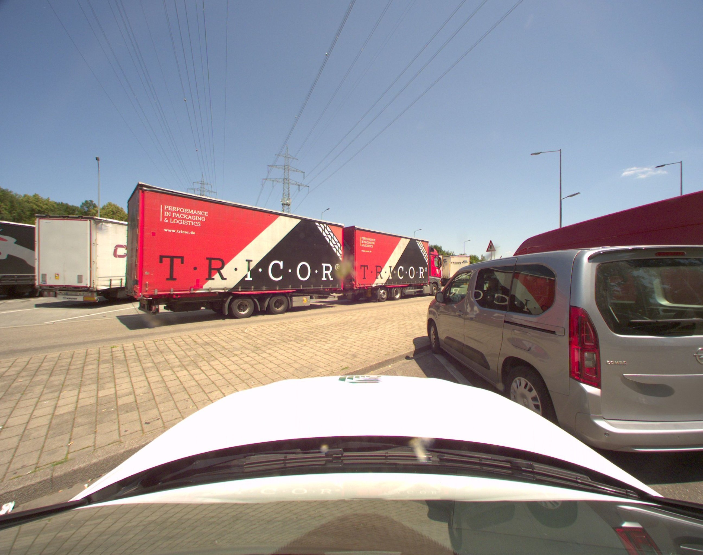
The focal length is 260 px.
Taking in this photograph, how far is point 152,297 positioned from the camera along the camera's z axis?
24.8 feet

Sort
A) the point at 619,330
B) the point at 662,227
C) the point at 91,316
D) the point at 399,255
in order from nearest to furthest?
1. the point at 619,330
2. the point at 662,227
3. the point at 91,316
4. the point at 399,255

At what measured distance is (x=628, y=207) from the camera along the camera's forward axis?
4.00 metres

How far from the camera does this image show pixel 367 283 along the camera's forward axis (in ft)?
46.2

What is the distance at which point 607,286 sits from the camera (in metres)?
2.31

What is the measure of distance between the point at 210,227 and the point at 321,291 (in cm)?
515

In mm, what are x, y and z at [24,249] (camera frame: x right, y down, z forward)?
(-17735, -1383, 14045)

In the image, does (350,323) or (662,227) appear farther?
(350,323)

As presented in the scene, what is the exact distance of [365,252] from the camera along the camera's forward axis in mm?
13984

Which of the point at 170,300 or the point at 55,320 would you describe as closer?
the point at 170,300

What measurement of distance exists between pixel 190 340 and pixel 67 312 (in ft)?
33.0

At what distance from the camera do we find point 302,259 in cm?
1115

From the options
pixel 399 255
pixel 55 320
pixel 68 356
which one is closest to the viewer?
pixel 68 356

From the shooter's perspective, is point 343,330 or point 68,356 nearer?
point 68,356

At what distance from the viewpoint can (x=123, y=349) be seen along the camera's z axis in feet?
16.2

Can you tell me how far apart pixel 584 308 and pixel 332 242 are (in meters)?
10.9

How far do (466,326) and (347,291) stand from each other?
32.2 feet

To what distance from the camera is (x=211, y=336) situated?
19.6 ft

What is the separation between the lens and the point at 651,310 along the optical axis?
200 centimetres

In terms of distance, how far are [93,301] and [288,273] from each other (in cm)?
921

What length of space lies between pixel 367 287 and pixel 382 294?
1.39 m

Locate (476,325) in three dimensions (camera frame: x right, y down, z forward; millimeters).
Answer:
(1555, 633, 3416)

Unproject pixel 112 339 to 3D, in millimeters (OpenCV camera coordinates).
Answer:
(-5807, 1483, 6250)
